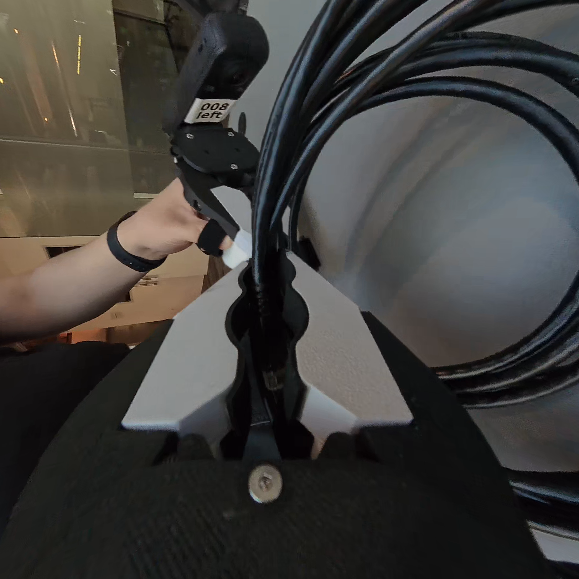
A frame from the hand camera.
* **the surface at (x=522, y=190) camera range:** 13 centimeters
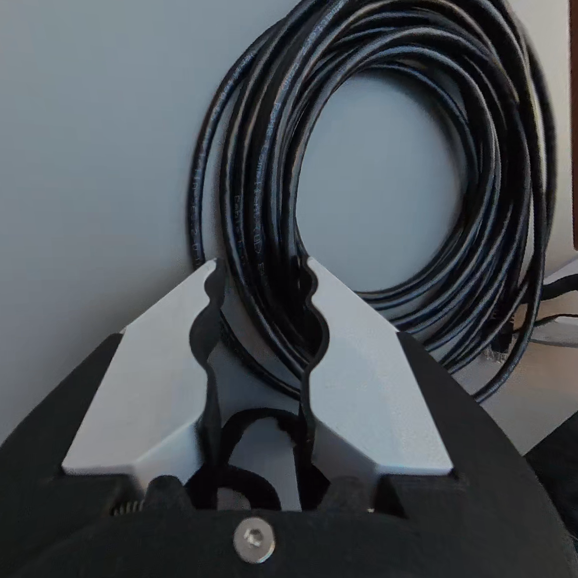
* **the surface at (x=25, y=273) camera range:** 12 centimeters
